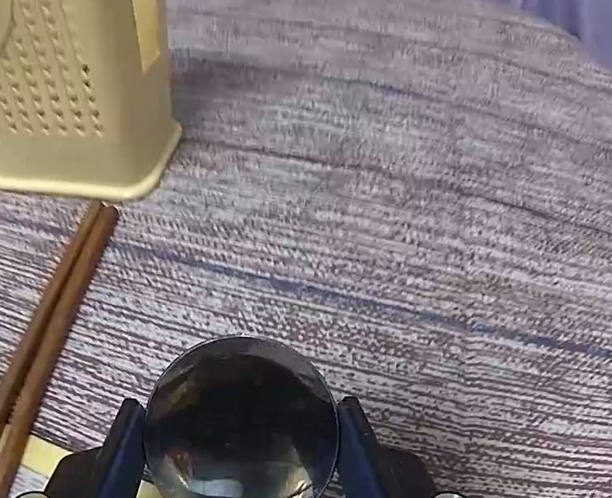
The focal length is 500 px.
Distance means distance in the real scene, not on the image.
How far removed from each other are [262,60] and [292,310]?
191 millimetres

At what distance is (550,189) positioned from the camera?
23.7 centimetres

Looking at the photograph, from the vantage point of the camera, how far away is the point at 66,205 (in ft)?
0.683

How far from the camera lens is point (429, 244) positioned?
0.204 meters

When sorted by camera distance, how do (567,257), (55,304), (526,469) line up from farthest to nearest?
(567,257) > (55,304) > (526,469)

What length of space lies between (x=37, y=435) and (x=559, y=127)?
1.037 feet

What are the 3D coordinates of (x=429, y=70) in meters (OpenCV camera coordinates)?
(0.084, -0.118, 0.310)

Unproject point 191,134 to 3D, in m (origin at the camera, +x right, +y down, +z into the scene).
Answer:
(-0.057, -0.059, 0.247)

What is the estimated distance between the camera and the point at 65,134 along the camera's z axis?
188mm

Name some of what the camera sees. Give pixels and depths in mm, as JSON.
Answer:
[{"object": "wooden-handled spoon", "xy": [239, 451], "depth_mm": 101}, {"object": "holder", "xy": [11, 27], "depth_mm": 149}]

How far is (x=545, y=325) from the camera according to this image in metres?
0.179

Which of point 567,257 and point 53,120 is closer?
point 53,120

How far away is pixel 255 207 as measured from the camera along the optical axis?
8.38 inches

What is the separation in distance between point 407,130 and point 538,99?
0.117 m

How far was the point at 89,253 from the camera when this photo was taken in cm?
18.3

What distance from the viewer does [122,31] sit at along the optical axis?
0.161 m

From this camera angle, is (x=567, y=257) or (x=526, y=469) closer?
(x=526, y=469)

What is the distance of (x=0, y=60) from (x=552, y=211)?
9.98 inches
